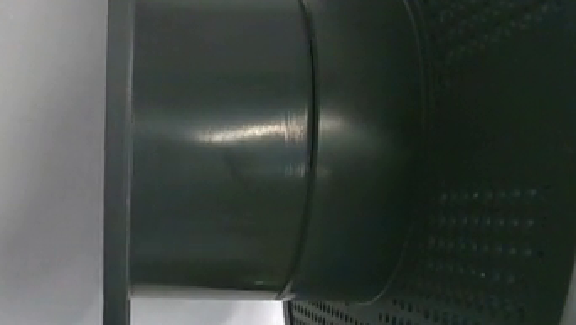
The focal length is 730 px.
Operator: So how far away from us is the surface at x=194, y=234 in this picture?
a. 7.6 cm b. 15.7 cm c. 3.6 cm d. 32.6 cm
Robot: b. 15.7 cm
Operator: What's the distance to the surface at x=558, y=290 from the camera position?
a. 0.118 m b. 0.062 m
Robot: a. 0.118 m
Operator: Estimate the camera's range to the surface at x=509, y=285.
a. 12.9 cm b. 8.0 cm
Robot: a. 12.9 cm
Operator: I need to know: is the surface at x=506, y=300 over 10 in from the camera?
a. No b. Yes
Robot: a. No
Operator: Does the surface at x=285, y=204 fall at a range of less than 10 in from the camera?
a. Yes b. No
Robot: a. Yes
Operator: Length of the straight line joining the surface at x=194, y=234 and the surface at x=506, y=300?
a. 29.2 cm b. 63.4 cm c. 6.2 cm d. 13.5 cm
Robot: c. 6.2 cm
